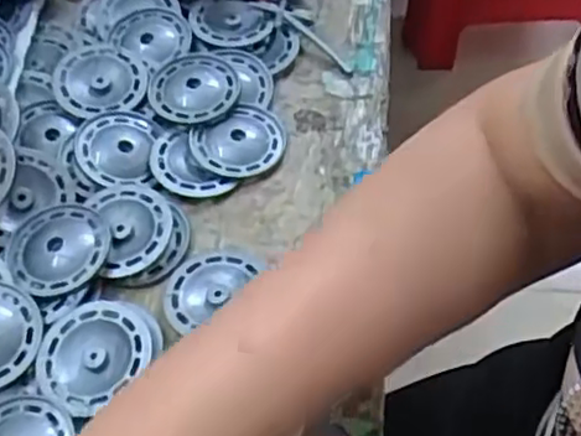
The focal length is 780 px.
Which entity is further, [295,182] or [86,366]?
[295,182]

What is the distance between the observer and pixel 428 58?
1.379 meters

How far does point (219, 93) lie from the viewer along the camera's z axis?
0.493 meters

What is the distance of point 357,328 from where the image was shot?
0.300 metres

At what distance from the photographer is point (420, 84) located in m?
1.422

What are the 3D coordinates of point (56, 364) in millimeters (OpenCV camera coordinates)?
(-116, 73, 391)

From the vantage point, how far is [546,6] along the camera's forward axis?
1341mm

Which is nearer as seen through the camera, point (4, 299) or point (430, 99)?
point (4, 299)

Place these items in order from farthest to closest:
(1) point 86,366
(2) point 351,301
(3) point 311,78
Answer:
1. (3) point 311,78
2. (1) point 86,366
3. (2) point 351,301

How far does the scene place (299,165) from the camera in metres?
0.476

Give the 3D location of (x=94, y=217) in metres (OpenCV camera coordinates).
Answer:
(-0.109, 0.000, 0.440)

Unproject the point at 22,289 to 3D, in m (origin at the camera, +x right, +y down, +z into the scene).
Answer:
(-0.141, 0.038, 0.416)

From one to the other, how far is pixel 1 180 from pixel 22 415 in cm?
12.8

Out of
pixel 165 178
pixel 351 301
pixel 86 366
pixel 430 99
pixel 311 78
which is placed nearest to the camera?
pixel 351 301

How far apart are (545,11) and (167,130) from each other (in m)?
1.059

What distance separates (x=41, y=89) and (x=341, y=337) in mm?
300

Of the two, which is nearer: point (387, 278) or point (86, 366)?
point (387, 278)

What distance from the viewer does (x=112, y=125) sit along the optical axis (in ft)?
1.573

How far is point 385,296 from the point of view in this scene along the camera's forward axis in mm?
310

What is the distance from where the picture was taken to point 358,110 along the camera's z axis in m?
0.495

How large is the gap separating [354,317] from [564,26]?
1.258 meters

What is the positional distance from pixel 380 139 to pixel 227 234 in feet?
0.373

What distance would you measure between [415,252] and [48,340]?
0.652 feet
